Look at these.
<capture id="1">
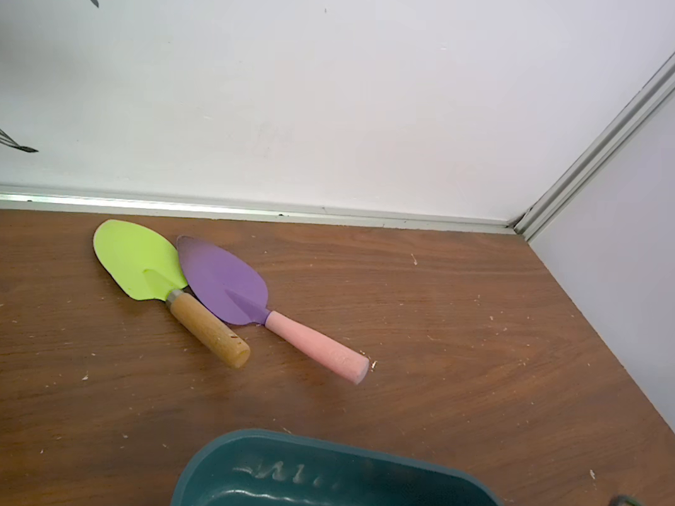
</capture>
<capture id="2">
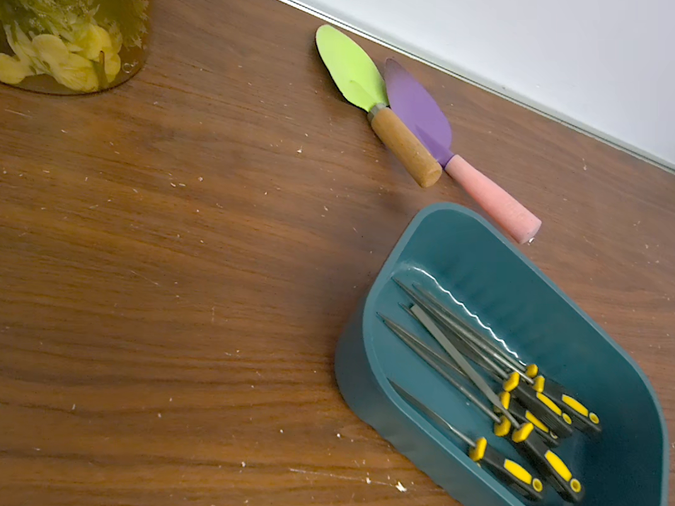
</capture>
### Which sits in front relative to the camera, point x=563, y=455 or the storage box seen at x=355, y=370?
The nearer one is the storage box seen at x=355, y=370.

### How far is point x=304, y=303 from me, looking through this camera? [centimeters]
30.2cm from the camera.

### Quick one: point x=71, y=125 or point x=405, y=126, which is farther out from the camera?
Probably point x=405, y=126.

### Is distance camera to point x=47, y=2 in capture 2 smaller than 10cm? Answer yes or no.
No

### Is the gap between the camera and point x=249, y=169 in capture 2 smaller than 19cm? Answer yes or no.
No

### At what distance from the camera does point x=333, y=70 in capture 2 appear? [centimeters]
Estimated at 42.0cm.

